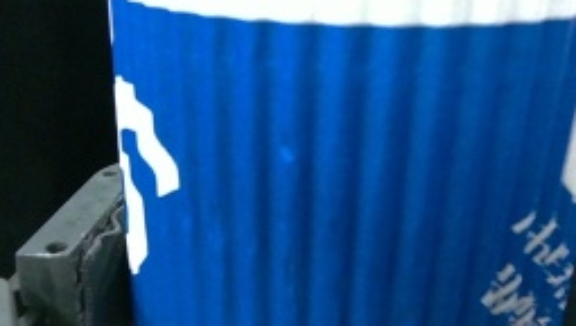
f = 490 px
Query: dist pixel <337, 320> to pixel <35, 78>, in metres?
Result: Just about 1.264 metres.
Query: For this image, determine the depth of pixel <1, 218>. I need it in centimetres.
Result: That's 120.0 centimetres.
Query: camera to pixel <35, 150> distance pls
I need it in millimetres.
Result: The depth is 1201 millimetres.
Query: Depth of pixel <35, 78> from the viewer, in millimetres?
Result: The camera is 1144 millimetres from pixel <35, 78>.
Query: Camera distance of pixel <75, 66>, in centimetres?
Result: The depth is 120.3 centimetres.
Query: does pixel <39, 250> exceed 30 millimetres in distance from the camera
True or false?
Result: True
